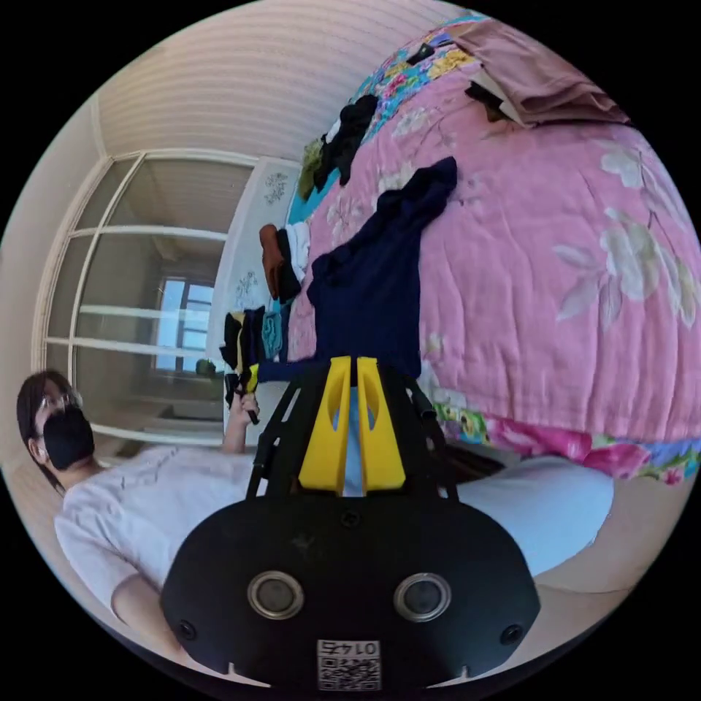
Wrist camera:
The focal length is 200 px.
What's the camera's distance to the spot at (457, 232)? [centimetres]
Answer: Approx. 20.9 cm.
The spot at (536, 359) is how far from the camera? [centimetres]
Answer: Approx. 13.8 cm.
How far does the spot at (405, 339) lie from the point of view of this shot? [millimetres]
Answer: Approx. 283 mm.
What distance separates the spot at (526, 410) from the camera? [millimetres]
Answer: Approx. 148 mm.
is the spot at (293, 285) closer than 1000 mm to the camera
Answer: Yes.
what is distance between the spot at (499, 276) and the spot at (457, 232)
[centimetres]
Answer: Approx. 8.7 cm.
